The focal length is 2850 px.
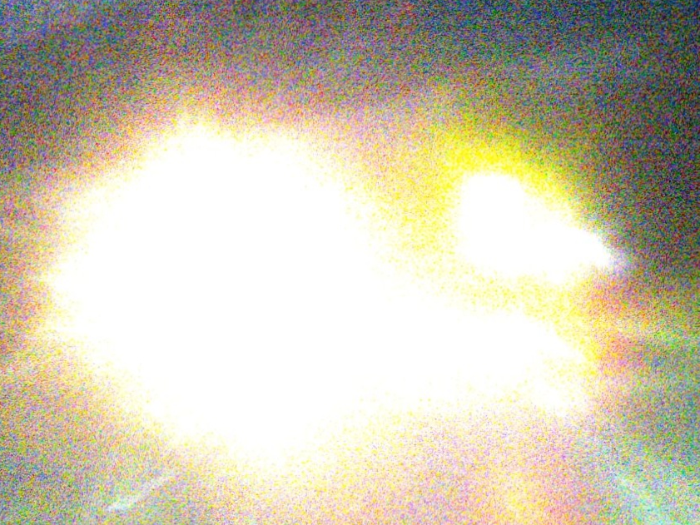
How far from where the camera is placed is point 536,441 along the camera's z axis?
83.4 ft

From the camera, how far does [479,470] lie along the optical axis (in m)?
25.4

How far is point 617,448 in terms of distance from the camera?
25.4 metres

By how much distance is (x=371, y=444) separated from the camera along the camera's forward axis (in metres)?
25.4

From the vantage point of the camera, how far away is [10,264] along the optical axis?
7262cm

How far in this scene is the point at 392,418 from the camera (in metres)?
25.6

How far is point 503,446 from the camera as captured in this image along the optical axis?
25445 millimetres

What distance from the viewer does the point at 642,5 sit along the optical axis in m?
50.1

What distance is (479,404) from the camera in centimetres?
2549
